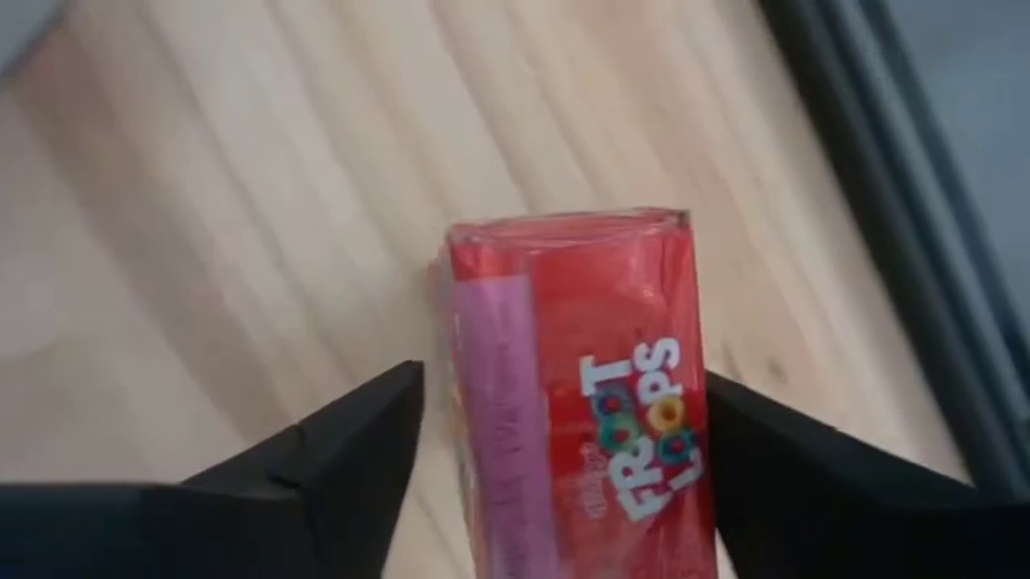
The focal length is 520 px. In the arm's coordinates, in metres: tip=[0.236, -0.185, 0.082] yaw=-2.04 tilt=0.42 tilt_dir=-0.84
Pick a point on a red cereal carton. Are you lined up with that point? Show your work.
Red cereal carton: at (588, 401)
Spot straight below the gripper: (562, 382)
Gap right in the image: about -0.001 m
Gap up in the image: about 0.000 m
Image right, in the arm's axes = (cos(yaw), sin(yaw)) = (cos(-2.04), sin(-2.04)) = (-0.452, -0.892)
Image up, in the arm's axes = (-sin(yaw), cos(yaw)) = (0.892, -0.452)
Move = gap right * image right + gap up * image up = -0.001 * (-0.452, -0.892) + 0.000 * (0.892, -0.452) = (0.000, 0.001) m
Target = tip + move = (0.236, -0.185) + (0.000, 0.001) = (0.236, -0.184) m
Length of the move = sqrt(0.000^2 + 0.001^2) = 0.001 m
Lined up (within 0.02 m)? 0.001 < 0.02, so yes
